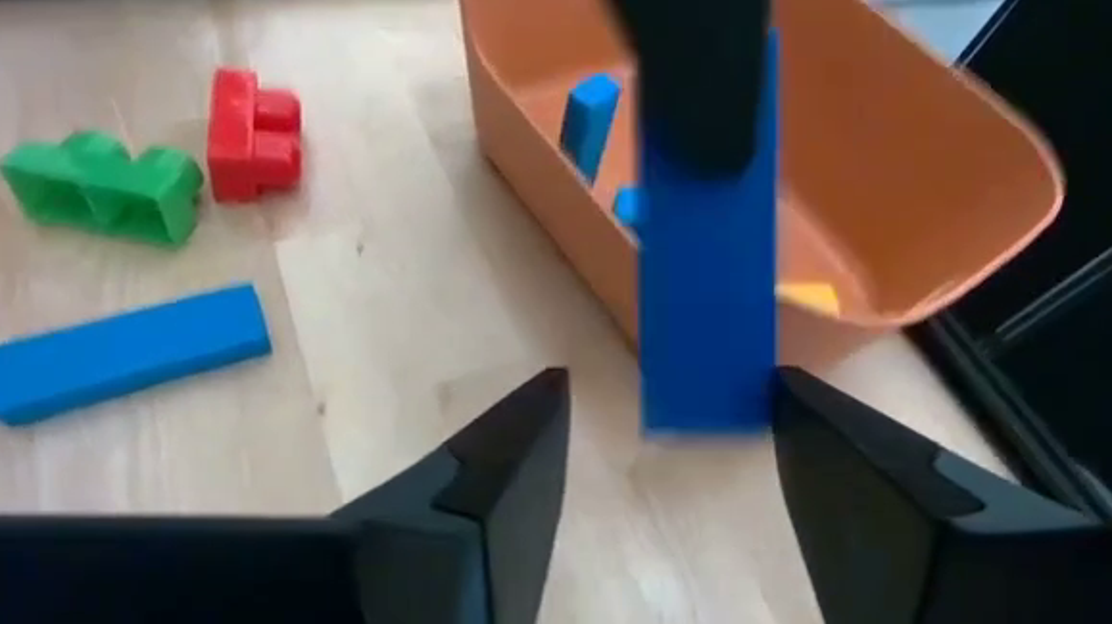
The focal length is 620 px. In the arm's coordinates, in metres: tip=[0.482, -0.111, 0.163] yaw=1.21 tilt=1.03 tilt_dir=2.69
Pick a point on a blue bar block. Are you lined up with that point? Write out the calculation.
Blue bar block: pixel (62, 369)
Spot straight below the gripper: (671, 388)
Offset right in the picture ~ -0.197 m
Offset up in the picture ~ 0.061 m
Picture right, in the arm's axes = (cos(yaw), sin(yaw)) = (cos(1.21), sin(1.21)) = (0.353, 0.936)
Picture up, in the arm's axes = (-sin(yaw), cos(yaw)) = (-0.936, 0.353)
Move = offset right * picture right + offset up * picture up = -0.197 * (0.353, 0.936) + 0.061 * (-0.936, 0.353) = (-0.127, -0.163) m
New position = tip + move = (0.482, -0.111) + (-0.127, -0.163) = (0.355, -0.274) m
Length of the move = sqrt((-0.127)**2 + (-0.163)**2) = 0.207 m
Lined up (within 0.02 m)? 0.207 >= 0.02, so no
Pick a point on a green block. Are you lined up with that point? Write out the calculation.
Green block: pixel (93, 191)
Spot straight below the gripper: (671, 388)
Offset right in the picture ~ -0.215 m
Offset up in the picture ~ 0.136 m
Picture right, in the arm's axes = (cos(yaw), sin(yaw)) = (cos(1.21), sin(1.21)) = (0.353, 0.936)
Picture up, in the arm's axes = (-sin(yaw), cos(yaw)) = (-0.936, 0.353)
Move = offset right * picture right + offset up * picture up = -0.215 * (0.353, 0.936) + 0.136 * (-0.936, 0.353) = (-0.203, -0.153) m
New position = tip + move = (0.482, -0.111) + (-0.203, -0.153) = (0.279, -0.264) m
Length of the move = sqrt((-0.203)**2 + (-0.153)**2) = 0.254 m
Lined up (within 0.02 m)? 0.254 >= 0.02, so no
